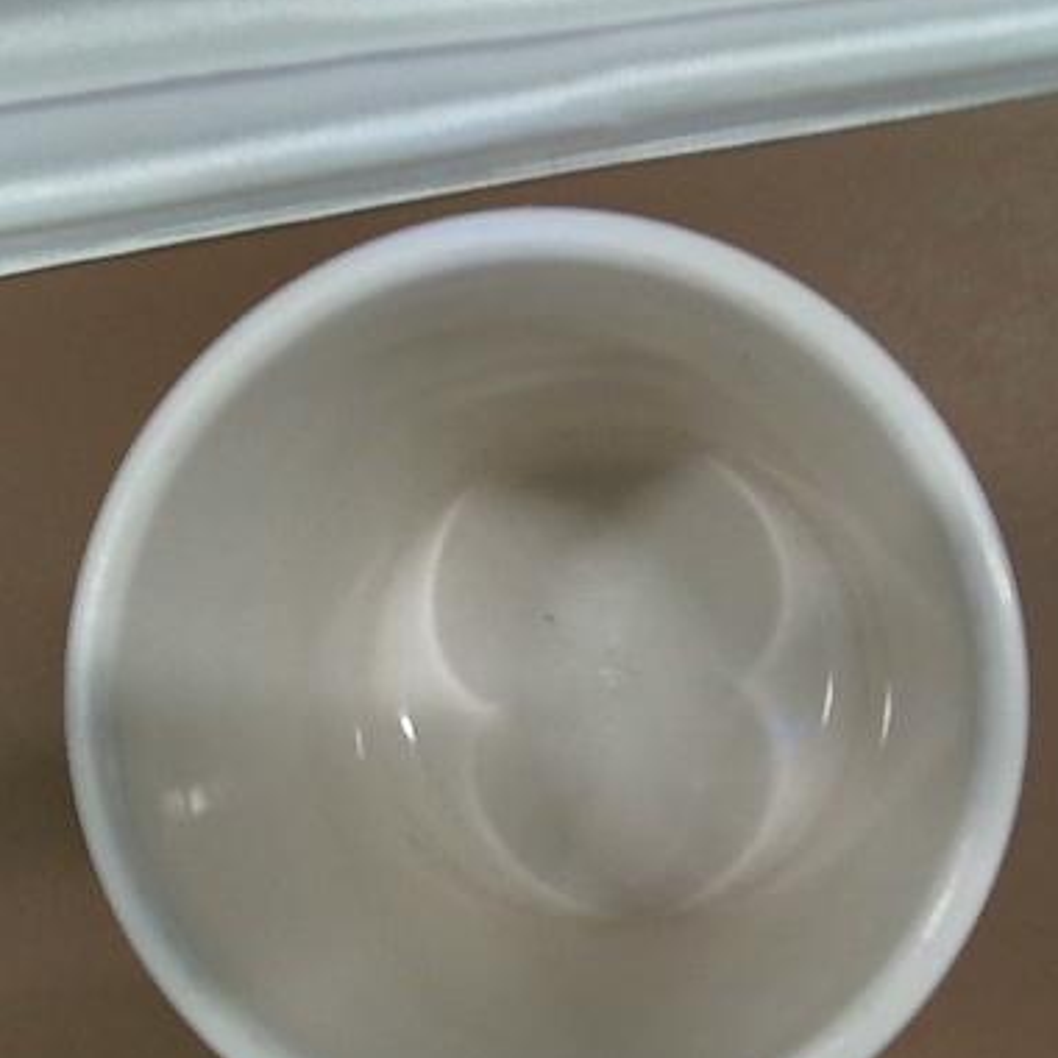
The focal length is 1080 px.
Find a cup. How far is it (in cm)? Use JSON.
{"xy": [549, 689], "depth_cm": 19.8}
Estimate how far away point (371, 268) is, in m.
0.102
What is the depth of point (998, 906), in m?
0.260
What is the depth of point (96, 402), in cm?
25.4
